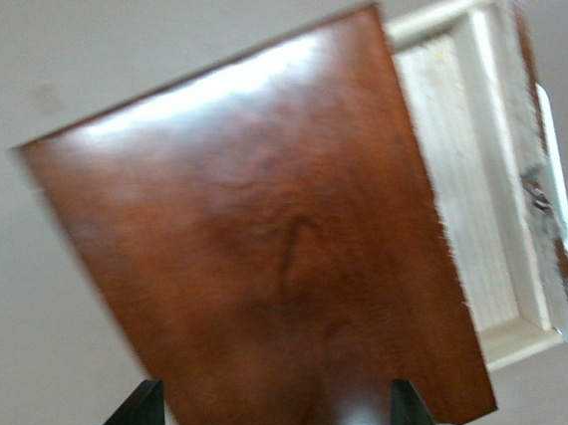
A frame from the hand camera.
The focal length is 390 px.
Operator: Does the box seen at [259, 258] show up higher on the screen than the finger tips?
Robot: Yes.
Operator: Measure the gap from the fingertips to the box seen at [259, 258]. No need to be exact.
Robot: 13 cm in a straight line.
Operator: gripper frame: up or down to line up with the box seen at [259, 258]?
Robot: The gripper should go up.
